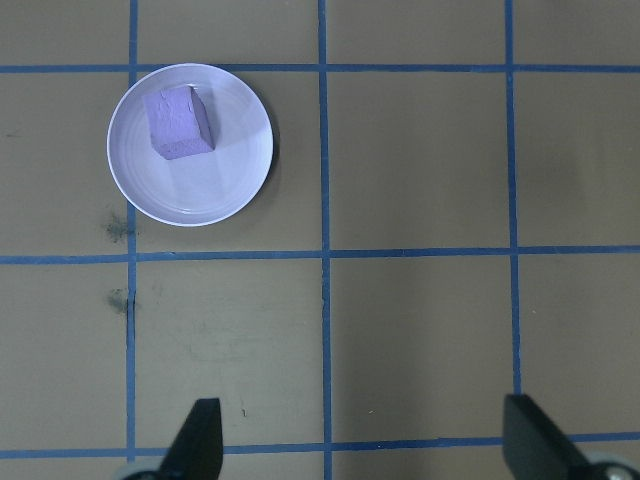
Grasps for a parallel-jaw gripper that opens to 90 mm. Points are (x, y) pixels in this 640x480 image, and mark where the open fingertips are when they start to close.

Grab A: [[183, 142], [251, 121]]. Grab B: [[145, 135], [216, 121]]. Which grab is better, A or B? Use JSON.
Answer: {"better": "B", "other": "finger_hits_object"}

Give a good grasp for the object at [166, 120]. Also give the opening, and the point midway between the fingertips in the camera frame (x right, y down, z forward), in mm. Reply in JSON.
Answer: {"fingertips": [[147, 131], [213, 118]], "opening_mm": 79, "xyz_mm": [-173, -134, 550]}

